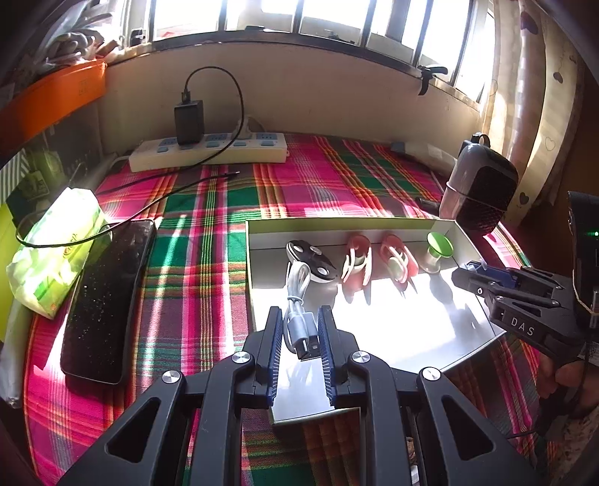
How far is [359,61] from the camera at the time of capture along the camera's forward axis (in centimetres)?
33.2

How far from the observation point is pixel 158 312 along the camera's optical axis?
153 mm

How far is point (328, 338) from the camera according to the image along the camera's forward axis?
9.4cm

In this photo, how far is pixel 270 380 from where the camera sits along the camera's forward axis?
0.073 meters

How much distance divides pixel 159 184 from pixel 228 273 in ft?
0.634

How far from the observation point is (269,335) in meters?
0.095

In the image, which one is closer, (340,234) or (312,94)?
(340,234)

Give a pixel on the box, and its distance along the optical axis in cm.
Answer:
[337, 223], 20.2 cm

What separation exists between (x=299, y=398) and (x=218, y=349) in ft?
0.210

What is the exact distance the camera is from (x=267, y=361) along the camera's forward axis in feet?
0.257

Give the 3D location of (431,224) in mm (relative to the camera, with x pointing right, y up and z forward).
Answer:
(150, 34, 230)

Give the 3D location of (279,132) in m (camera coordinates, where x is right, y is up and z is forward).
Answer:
(-0.041, 0.252, 0.428)

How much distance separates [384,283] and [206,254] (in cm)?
16.4

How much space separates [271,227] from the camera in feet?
0.620

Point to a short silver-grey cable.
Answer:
[297, 299]

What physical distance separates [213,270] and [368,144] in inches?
17.61

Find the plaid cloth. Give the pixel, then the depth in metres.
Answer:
(210, 239), 0.208 metres

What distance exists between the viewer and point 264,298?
0.565 ft

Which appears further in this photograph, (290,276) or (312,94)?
(312,94)

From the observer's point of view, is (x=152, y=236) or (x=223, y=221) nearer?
(x=152, y=236)
